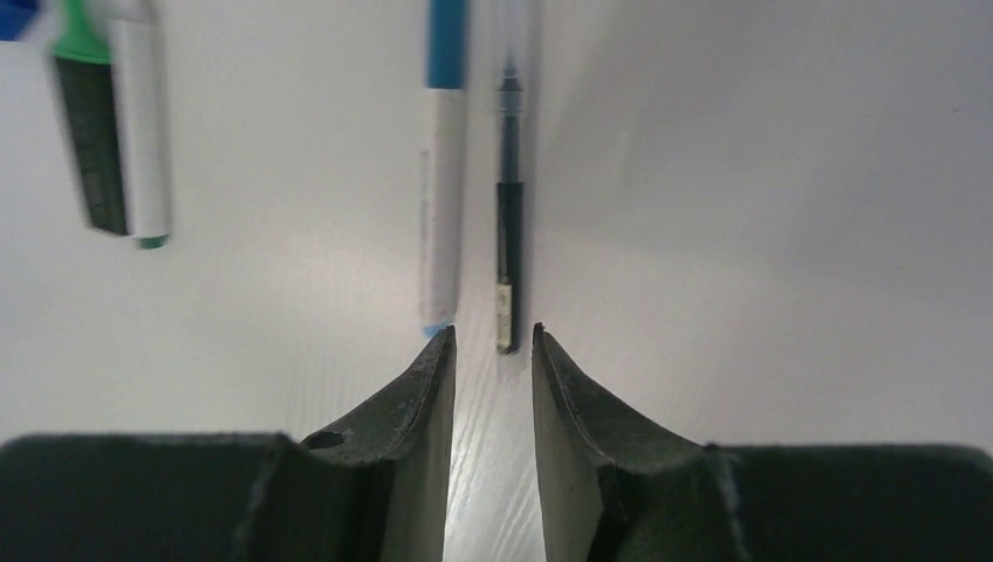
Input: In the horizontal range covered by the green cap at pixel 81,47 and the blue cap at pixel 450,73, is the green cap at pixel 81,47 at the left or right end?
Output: left
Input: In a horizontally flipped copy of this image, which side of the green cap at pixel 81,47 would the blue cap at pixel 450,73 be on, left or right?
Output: left
